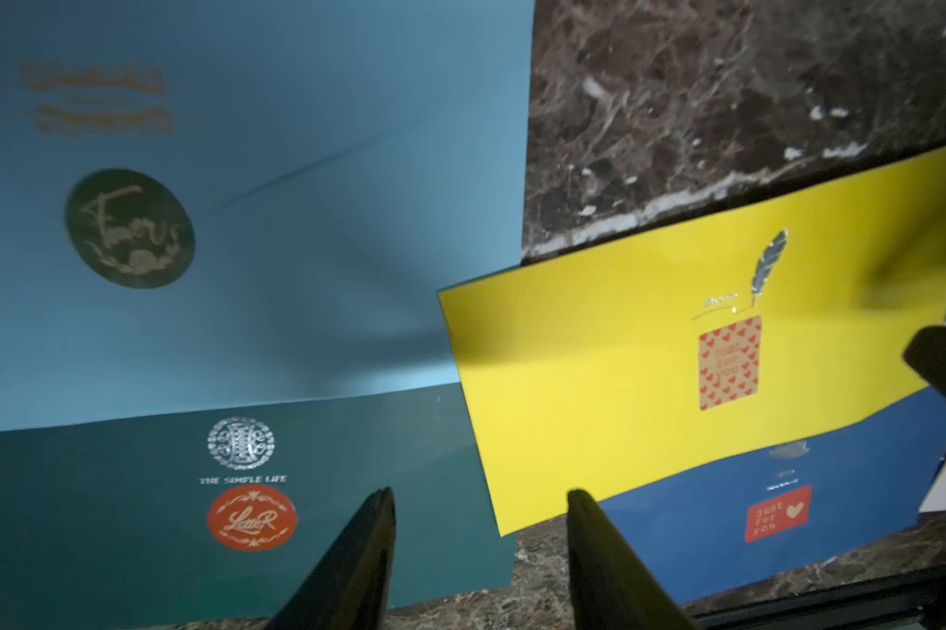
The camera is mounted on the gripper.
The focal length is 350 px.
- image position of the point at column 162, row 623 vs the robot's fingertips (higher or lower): Lower
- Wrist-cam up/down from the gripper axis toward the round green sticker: Up
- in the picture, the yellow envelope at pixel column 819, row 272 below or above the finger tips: Above
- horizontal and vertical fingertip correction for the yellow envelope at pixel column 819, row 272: Right: 0.137 m, up: 0.036 m
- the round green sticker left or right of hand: Left
